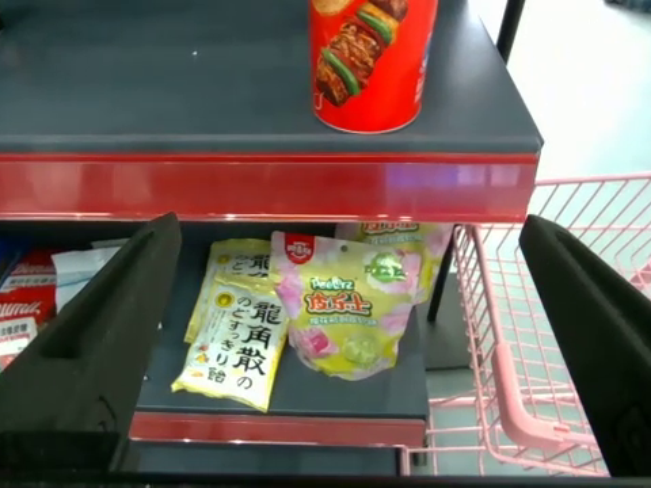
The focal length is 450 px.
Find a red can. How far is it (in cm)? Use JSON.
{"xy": [368, 33], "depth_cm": 21.0}
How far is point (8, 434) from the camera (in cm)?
6.3
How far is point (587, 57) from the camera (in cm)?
232.8
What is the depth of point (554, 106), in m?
2.058
